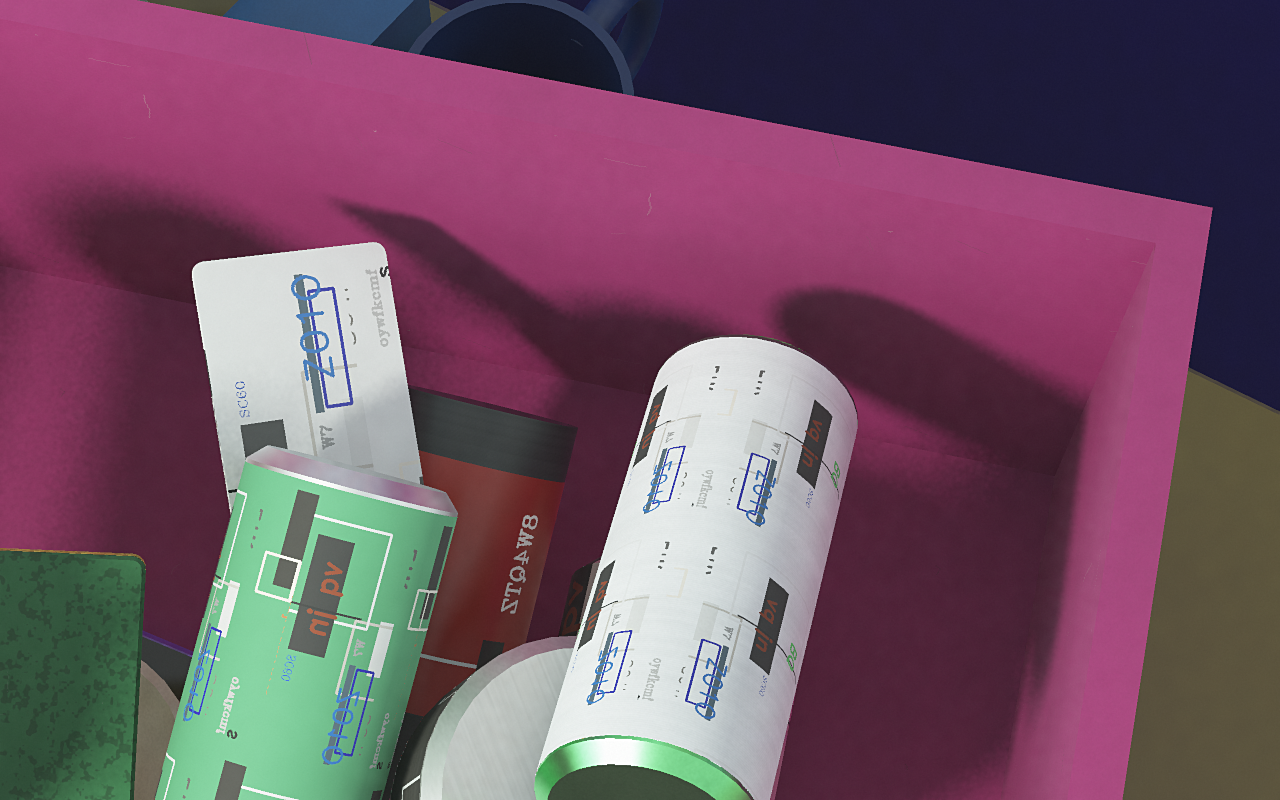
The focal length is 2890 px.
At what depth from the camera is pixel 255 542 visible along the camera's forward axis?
2.235 feet

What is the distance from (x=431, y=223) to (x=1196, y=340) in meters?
0.85

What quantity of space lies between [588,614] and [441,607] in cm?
8.0

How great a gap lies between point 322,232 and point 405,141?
0.07 m

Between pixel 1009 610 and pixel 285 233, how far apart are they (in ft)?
0.76

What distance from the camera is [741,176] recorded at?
702 millimetres

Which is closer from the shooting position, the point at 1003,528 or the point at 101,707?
the point at 101,707

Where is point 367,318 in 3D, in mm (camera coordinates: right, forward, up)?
(-70, 745, 21)

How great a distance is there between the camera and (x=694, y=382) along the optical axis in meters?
0.71

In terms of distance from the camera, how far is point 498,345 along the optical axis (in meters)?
0.84

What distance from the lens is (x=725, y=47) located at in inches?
59.60

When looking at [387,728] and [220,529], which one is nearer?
[387,728]

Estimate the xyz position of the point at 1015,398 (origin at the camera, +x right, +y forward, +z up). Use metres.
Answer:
(0.103, 0.796, 0.000)

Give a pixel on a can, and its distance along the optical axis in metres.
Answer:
(706, 580), 0.667 metres

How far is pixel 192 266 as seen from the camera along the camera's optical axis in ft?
2.73

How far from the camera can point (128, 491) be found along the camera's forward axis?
33.06 inches

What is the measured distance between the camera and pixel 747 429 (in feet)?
2.29

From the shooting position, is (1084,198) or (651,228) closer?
(1084,198)
